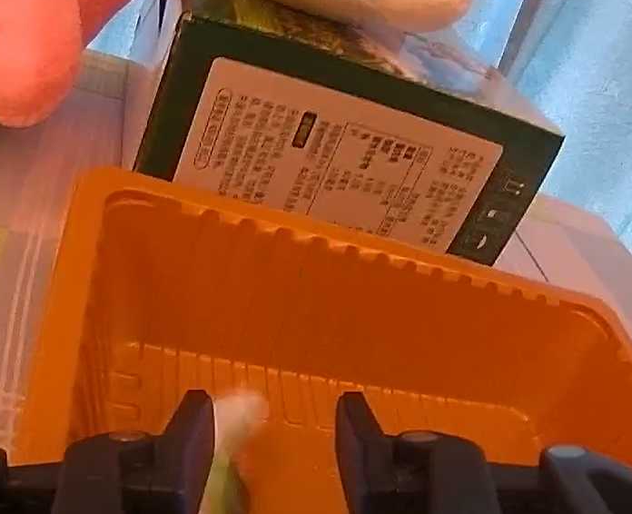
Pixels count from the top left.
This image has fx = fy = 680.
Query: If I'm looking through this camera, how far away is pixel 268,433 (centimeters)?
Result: 27.1 centimetres.
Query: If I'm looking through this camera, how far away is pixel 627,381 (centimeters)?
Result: 30.4 centimetres.
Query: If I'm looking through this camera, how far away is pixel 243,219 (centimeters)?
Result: 26.1 centimetres.
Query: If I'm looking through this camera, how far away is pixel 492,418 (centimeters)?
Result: 33.3 centimetres.
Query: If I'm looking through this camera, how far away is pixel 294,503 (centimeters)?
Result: 24.9 centimetres.
